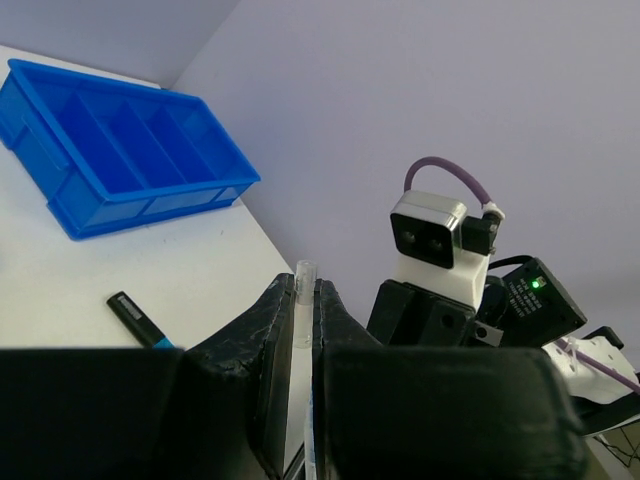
Prompt: The short black marker located at (133, 310) is how far from the camera? Report lengths in m.
Response: about 0.439 m

Prompt: The bright blue plastic tray located at (149, 206) is how far from the camera? Report lengths in m.
Response: about 0.507 m

Prompt: What's the 3D distance the short black marker located at (133, 310) to point (327, 146)? Report lengths in m.
Response: about 0.473 m

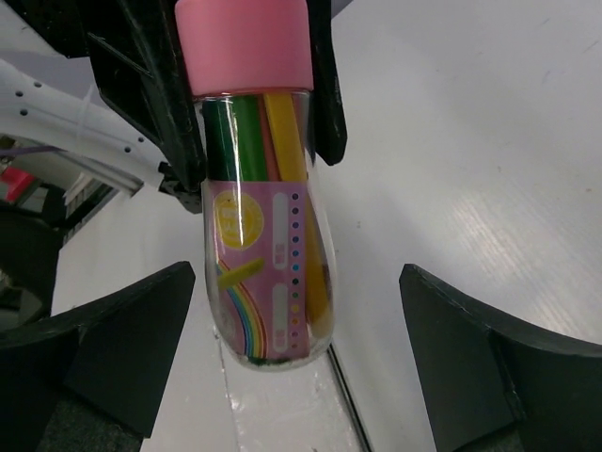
Prompt: The pink-capped bottle located at (259, 235) is how far from the camera? Report lengths in m.
Response: about 0.118 m

Prompt: Point (86, 298) is how far from the camera? Report lengths in m.
Response: about 0.740 m

Prompt: What's the 3D distance the pink-capped bottle located at (259, 235) to point (86, 298)? Report lengths in m.
Response: about 0.775 m

